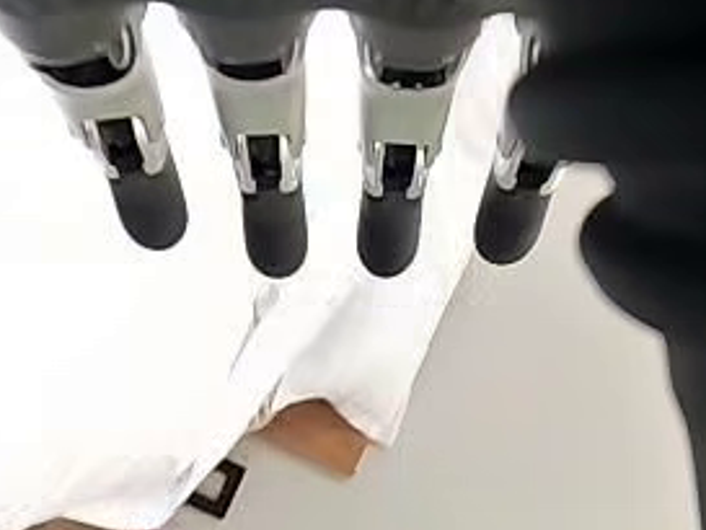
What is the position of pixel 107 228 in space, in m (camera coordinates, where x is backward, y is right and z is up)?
(-0.551, -0.160, 0.021)

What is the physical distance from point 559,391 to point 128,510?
1.11 meters

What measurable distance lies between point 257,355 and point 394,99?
2.927ft

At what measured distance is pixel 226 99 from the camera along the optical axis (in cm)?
16.0

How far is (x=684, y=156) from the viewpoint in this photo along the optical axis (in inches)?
2.96

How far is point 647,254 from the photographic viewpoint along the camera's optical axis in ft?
0.28

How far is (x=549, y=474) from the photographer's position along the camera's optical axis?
1785mm

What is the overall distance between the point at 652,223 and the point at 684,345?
1.4 centimetres

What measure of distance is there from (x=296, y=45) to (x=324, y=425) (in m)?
1.71

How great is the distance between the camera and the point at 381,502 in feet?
5.96

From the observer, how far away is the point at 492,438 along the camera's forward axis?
1.81 meters

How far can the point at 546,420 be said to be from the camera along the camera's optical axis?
5.906 ft

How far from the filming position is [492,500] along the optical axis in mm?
1791

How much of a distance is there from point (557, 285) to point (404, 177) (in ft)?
5.58

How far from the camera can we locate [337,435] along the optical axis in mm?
1804

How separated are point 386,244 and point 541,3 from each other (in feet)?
0.40

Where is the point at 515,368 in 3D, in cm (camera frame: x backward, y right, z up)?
(-181.9, 37.0, -23.4)

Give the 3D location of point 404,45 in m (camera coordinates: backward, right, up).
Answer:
(-0.143, 0.009, 0.035)
